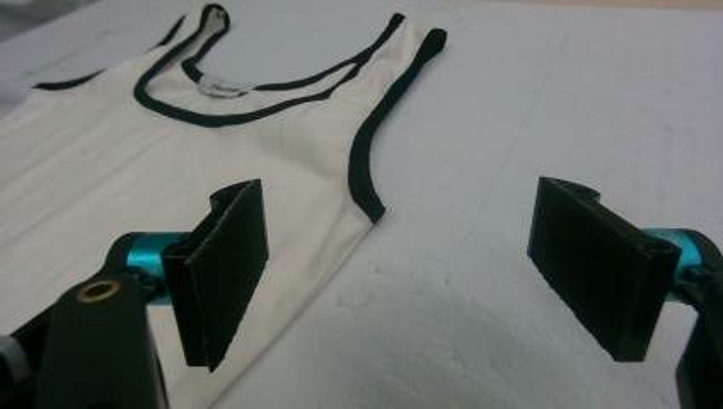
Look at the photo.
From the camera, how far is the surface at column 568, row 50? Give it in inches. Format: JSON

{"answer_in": 9.3}

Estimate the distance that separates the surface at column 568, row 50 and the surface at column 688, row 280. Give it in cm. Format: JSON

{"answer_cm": 21.7}

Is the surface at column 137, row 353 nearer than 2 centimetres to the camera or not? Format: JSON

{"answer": false}

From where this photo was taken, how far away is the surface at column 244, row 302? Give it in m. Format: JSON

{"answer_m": 0.085}

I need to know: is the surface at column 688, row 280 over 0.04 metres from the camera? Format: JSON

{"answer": true}

